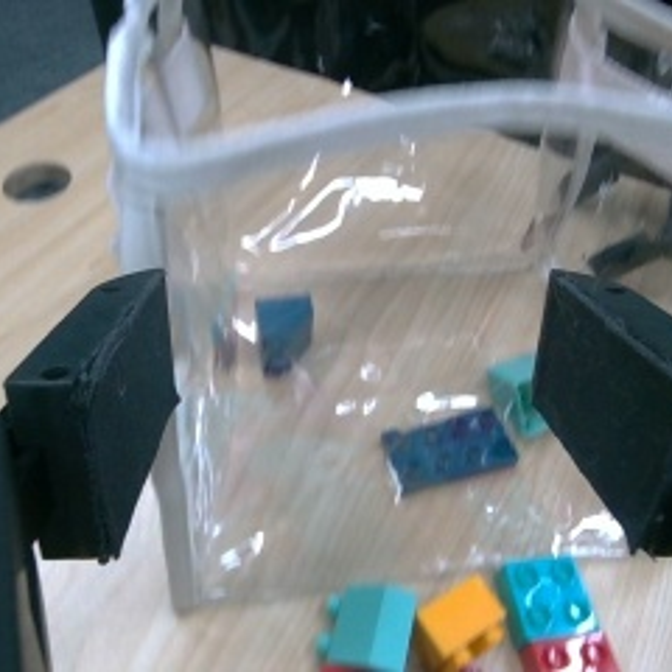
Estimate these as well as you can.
the teal brick at (371, 625) z-depth:
236 mm
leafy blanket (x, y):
no leafy blanket in view
orange brick pixel:
(460, 625)
blue block position in the image:
(284, 331)
